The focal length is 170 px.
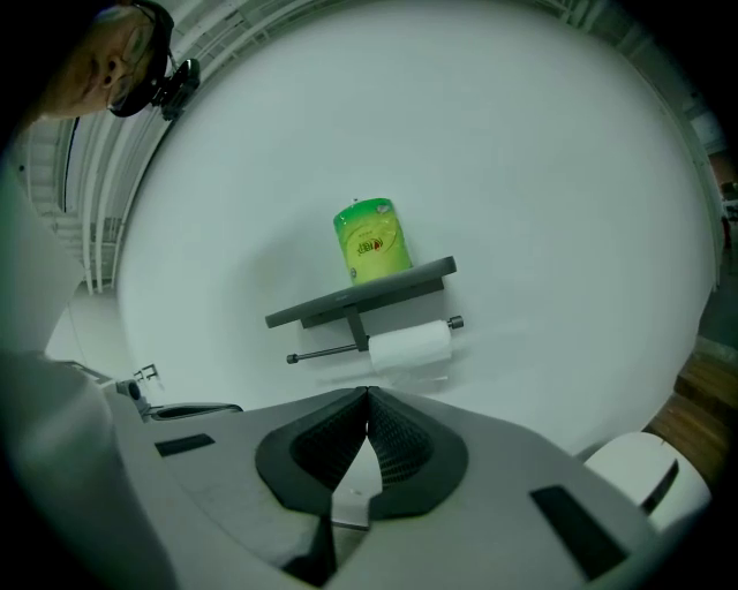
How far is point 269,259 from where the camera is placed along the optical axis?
34.7cm

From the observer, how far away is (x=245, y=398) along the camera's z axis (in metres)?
0.437

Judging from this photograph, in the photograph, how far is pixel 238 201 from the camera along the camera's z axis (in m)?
0.352

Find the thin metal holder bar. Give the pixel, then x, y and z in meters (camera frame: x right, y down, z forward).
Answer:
(318, 355), at (-0.080, 0.095, 0.265)

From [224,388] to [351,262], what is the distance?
2.141 ft

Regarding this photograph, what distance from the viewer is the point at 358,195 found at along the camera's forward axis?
0.292m

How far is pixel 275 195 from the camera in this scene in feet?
1.073

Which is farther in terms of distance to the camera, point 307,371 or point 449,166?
point 307,371

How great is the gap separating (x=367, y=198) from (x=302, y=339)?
309mm

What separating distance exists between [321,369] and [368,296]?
23.4 centimetres

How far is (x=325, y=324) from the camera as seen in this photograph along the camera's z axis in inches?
13.21

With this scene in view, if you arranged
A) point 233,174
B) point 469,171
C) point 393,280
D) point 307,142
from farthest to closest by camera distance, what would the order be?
point 233,174
point 307,142
point 469,171
point 393,280

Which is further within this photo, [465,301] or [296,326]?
[296,326]

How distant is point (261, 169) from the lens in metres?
0.328

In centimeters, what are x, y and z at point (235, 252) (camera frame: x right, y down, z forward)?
(-33.3, -10.9, 36.8)

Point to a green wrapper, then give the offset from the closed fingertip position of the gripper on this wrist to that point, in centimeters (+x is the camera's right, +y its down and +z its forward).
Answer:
(371, 242), offset (1.1, -12.0, 10.2)

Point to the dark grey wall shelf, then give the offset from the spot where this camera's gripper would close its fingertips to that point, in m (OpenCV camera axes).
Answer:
(347, 302), offset (-0.020, -0.045, 0.114)

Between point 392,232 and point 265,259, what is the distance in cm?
29.2

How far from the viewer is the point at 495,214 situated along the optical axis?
0.246m

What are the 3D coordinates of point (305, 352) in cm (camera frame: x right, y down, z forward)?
(-13.9, 12.2, 35.8)
